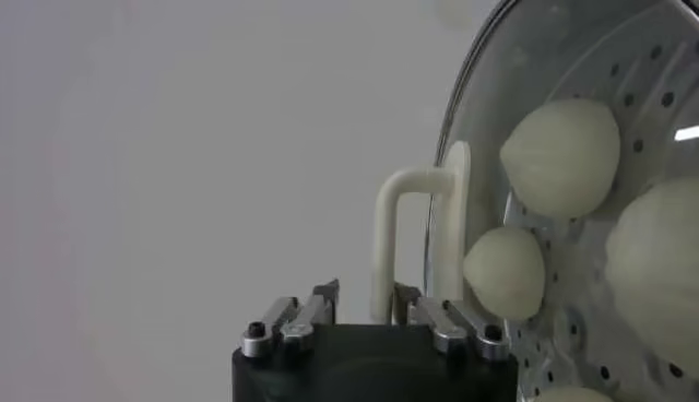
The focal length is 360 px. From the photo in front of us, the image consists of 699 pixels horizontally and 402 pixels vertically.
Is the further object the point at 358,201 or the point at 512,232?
the point at 358,201

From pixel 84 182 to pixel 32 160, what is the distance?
88 millimetres

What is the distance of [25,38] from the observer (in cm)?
55.1

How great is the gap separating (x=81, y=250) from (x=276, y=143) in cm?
34.0

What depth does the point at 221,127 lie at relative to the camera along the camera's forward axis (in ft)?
1.810

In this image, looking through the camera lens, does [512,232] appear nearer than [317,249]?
Yes

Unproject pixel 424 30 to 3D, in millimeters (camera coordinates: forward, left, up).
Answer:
(563, -115, 272)

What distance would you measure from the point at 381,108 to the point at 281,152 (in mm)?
170

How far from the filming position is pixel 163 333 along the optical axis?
0.541 meters

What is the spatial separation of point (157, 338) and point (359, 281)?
1.044ft

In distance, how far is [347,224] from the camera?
556 mm

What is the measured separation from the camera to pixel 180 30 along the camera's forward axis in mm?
551

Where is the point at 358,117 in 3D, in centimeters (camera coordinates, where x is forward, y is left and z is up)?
(55.9, -1.2, 13.2)

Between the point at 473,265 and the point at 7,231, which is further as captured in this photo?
the point at 7,231

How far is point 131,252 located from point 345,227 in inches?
12.95

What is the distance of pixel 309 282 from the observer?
1.812ft

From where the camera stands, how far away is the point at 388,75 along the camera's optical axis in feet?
1.841

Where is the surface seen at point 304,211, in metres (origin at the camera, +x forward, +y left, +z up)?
(0.554, 0.073, -0.013)

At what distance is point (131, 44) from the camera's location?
0.548 metres

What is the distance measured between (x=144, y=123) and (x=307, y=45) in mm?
279

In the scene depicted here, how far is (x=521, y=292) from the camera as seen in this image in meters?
0.246
